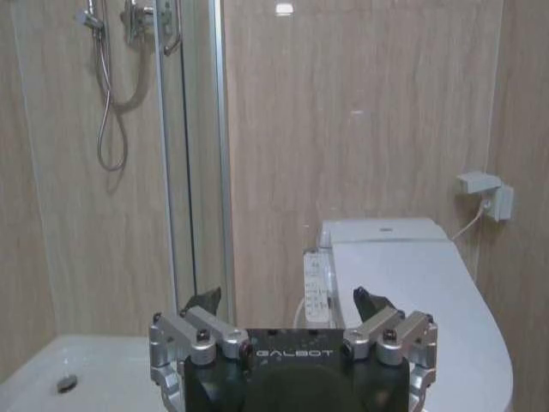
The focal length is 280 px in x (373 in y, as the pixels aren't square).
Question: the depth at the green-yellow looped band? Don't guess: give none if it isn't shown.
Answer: none

Question: I need to know: is the shower hose over 50 centimeters from the camera? (yes/no)
Don't guess: give none if it isn't shown.
Answer: yes

Question: Find a side control panel. Give the pixel, then the depth in cm. Don't guess: give none if it isn't shown.
Answer: column 316, row 286, 76.5 centimeters

